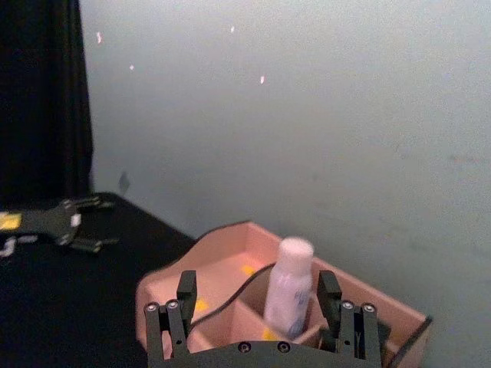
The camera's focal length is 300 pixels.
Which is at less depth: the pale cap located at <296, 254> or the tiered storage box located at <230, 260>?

pale cap

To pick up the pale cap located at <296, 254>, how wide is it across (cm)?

3.2

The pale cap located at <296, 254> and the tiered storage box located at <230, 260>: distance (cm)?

20.0

